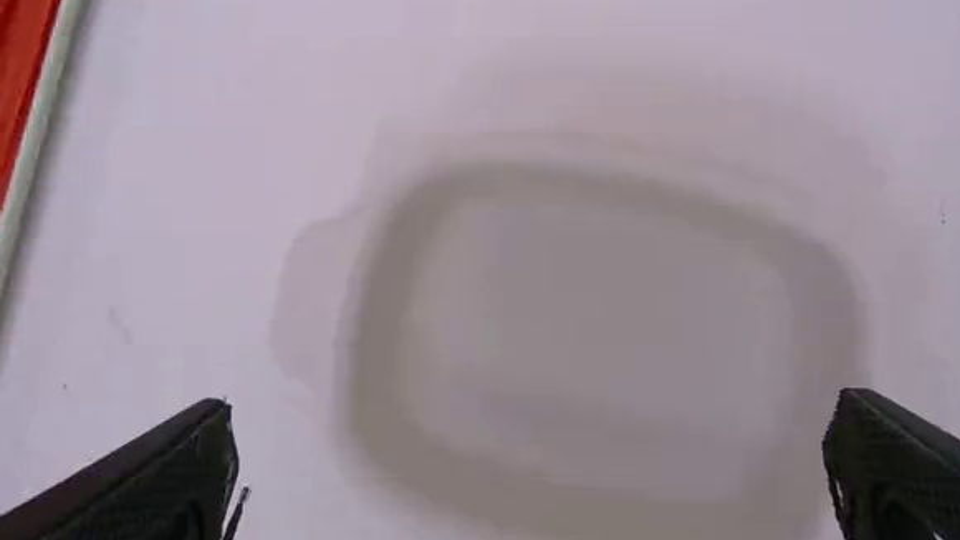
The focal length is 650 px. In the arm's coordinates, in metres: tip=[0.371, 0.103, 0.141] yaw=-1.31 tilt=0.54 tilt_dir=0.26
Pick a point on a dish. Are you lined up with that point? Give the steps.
Dish: at (580, 333)
Where the gripper would land: (538, 315)
Gap right in the picture: about 0.018 m
Gap up in the picture: about -0.008 m
Picture right, in the arm's axes = (cos(yaw), sin(yaw)) = (cos(-1.31), sin(-1.31)) = (0.258, -0.966)
Picture up, in the arm's axes = (-sin(yaw), cos(yaw)) = (0.966, 0.258)
Move = gap right * picture right + gap up * picture up = 0.018 * (0.258, -0.966) + (-0.008) * (0.966, 0.258) = (-0.003, -0.019) m
Target = tip + move = (0.371, 0.103) + (-0.003, -0.019) = (0.368, 0.084) m
Length of the move = sqrt((-0.003)^2 + (-0.019)^2) = 0.019 m
Lined up (within 0.02 m)? 0.019 < 0.02, so yes
